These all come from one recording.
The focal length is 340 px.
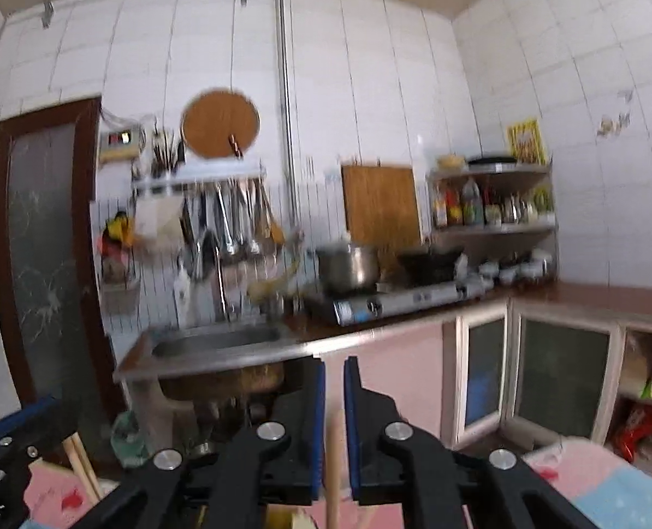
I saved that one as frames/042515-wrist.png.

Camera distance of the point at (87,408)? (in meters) 1.22 m
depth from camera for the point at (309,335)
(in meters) 1.08 m
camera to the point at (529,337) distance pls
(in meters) 1.24 m
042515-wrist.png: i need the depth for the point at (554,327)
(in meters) 1.11 m
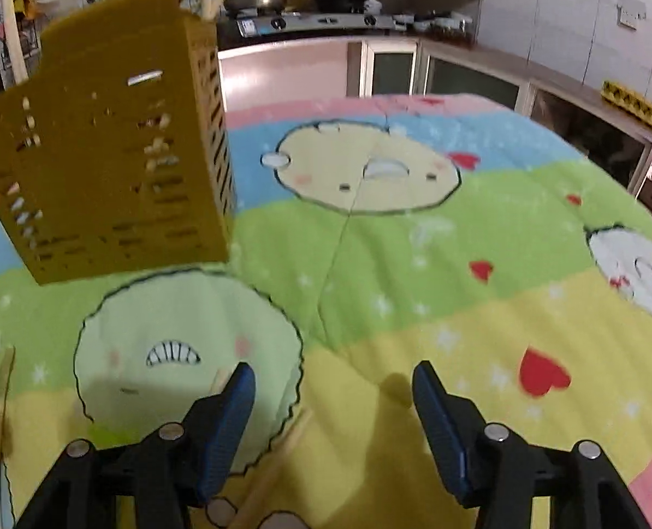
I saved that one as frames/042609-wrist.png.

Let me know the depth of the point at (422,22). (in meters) 1.45 m
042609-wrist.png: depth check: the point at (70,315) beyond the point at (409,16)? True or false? false
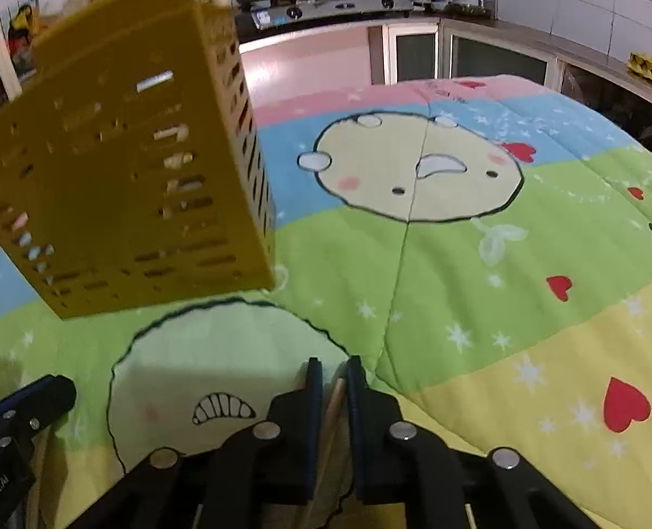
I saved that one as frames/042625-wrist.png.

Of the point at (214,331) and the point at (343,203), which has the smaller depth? the point at (214,331)
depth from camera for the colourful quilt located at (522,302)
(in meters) 0.13 m
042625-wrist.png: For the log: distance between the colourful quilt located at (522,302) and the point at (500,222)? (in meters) 0.05 m
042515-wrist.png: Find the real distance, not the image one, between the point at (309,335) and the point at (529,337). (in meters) 0.95 m
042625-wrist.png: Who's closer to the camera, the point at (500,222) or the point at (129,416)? the point at (129,416)
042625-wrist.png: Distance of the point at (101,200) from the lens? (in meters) 0.12 m
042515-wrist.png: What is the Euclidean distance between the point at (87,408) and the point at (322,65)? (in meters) 2.15 m
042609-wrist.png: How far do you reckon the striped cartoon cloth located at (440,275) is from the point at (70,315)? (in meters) 0.21 m
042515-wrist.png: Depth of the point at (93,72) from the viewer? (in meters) 1.17 m
